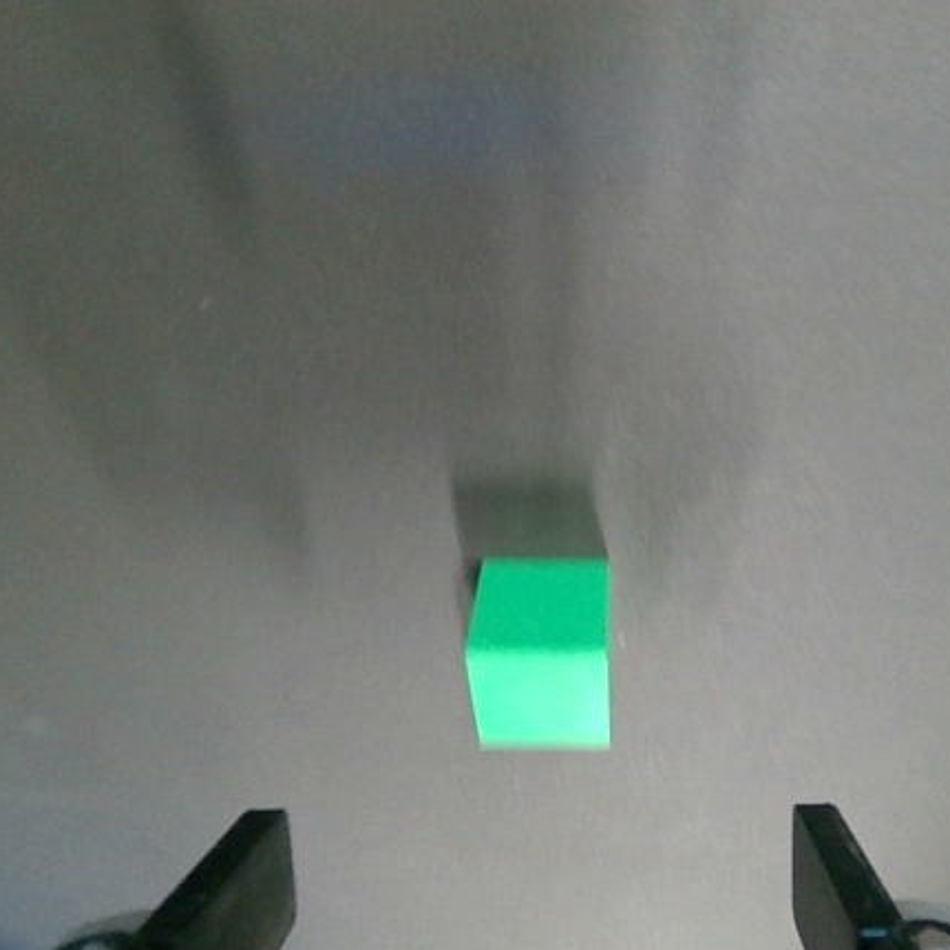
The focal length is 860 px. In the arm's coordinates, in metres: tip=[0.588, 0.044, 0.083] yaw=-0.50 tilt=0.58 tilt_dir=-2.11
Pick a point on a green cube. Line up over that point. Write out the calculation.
Green cube: pixel (540, 624)
Going straight down, the gripper lands at: (560, 656)
Offset right in the image ≈ -0.005 m
Offset up in the image ≈ 0.003 m
Image right, in the arm's axes = (cos(yaw), sin(yaw)) = (cos(-0.50), sin(-0.50)) = (0.878, -0.479)
Image up, in the arm's axes = (-sin(yaw), cos(yaw)) = (0.479, 0.878)
Move = offset right · image right + offset up · image up = -0.005 · (0.878, -0.479) + 0.003 · (0.479, 0.878) = (-0.003, 0.005) m
New position = tip + move = (0.588, 0.044) + (-0.003, 0.005) = (0.585, 0.049) m
Distance to move = √((-0.003)² + 0.005²) = 0.006 m
Lined up to begin with (within 0.02 m)? 0.006 < 0.02, so yes
